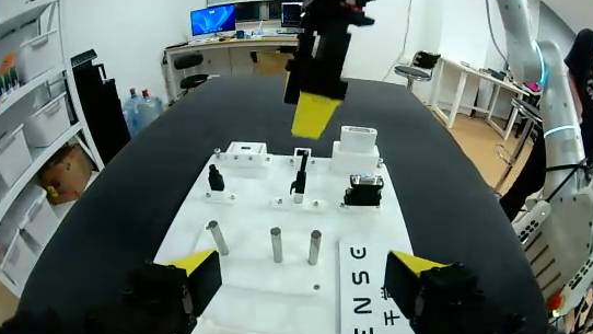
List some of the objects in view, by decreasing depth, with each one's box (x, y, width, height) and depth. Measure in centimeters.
- computer monitor: [281, 2, 21, 25], 236.0 cm
- computer monitor: [190, 4, 46, 32], 232.2 cm
- black stool: [173, 53, 36, 41], 186.0 cm
- white plastic block: [330, 141, 50, 33], 29.3 cm
- black connector: [208, 164, 17, 28], 23.7 cm
- metal peg: [207, 220, 22, 36], 16.8 cm
- metal peg: [270, 227, 13, 36], 16.5 cm
- metal peg: [309, 230, 13, 35], 16.3 cm

